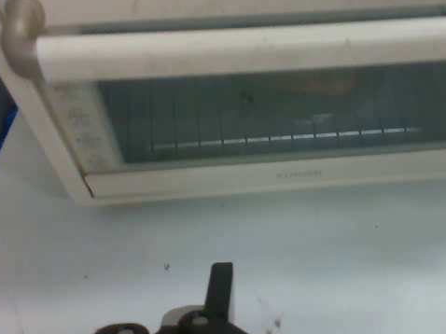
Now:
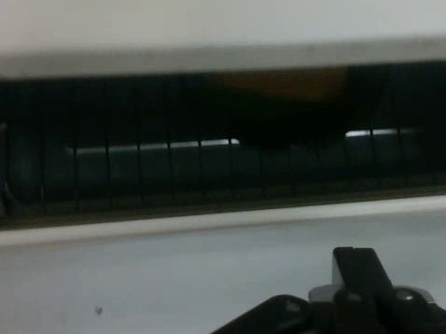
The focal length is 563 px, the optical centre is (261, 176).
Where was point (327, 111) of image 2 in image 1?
[345, 103]
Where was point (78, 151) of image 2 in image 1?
[155, 145]
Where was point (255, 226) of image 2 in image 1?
[292, 204]
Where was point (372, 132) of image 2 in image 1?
[384, 128]
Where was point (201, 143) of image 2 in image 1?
[247, 139]
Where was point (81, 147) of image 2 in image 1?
[157, 142]
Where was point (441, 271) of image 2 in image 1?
out of view
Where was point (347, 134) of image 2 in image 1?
[364, 130]
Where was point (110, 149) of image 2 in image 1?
[178, 144]
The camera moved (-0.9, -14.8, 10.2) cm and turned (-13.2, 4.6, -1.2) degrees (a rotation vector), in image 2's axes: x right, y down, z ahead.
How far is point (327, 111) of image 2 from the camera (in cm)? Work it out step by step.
Match in image 1: (345, 103)
Lens distortion: small
Corrected for the turn = (345, 103) rotated by (13.2, -4.6, 1.2) degrees = (306, -33)
Shift in y = -33 - 111 = -144 px
Pixels from centre = -33 - 176 = -209 px
Depth = (focal length × move down - pixels from centre × move ahead) / shift = (563 × (-14.8) - (-209) × 10.2) / (-144) = (-8332.4 - (-2131.8)) / (-144) = -6200.6 / (-144) = 43.1 cm
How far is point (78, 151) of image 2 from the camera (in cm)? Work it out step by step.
Match in image 1: (155, 145)
Lens distortion: small
Corrected for the turn = (155, 145) rotated by (13.2, -4.6, 1.2) degrees = (104, 6)
Shift in y = 6 - 151 = -145 px
Pixels from centre = 6 - 176 = -170 px
Depth = (focal length × move down - pixels from centre × move ahead) / shift = (563 × (-14.8) - (-170) × 10.2) / (-145) = (-8332.4 - (-1734)) / (-145) = -6598.4 / (-145) = 45.5 cm
